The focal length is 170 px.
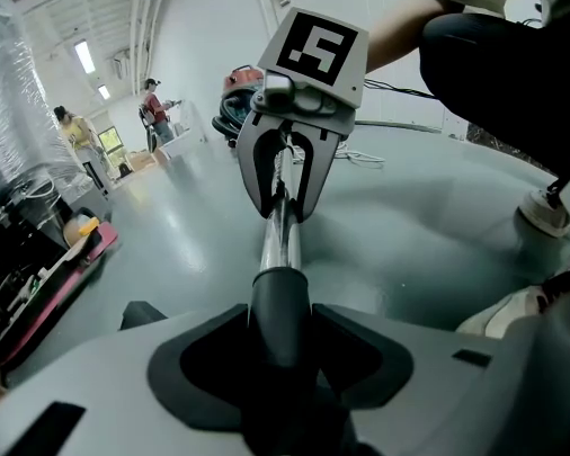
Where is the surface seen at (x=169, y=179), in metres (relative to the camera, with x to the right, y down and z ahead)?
(-0.615, -0.259, 0.778)

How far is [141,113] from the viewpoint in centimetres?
197.8

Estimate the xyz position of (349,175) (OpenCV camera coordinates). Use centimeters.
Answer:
(16.8, -13.6, 41.3)

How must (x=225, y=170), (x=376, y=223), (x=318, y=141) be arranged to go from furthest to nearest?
(x=225, y=170) → (x=376, y=223) → (x=318, y=141)

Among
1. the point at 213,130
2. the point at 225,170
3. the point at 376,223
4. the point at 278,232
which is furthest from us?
the point at 213,130

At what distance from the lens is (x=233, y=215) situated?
1.209 feet

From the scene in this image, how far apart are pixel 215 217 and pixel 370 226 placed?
323mm

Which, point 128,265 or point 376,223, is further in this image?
point 128,265

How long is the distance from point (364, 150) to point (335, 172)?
210 mm

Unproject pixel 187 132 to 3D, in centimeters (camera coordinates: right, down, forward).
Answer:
(-156.2, -154.9, 227.8)

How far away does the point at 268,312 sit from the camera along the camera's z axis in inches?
3.66

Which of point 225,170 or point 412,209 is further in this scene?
point 225,170

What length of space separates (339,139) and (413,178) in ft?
1.069

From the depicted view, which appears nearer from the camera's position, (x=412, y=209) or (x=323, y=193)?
(x=412, y=209)

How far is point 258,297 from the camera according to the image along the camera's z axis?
0.332 ft

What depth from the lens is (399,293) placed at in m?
0.175

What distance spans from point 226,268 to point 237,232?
8.5 cm

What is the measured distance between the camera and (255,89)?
74.4cm

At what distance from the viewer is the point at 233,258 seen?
26.9cm

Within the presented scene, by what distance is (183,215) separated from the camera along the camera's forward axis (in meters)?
0.423

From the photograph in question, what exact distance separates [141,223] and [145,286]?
319 mm

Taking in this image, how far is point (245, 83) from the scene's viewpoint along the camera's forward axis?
74.2cm

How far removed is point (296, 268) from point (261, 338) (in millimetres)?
51
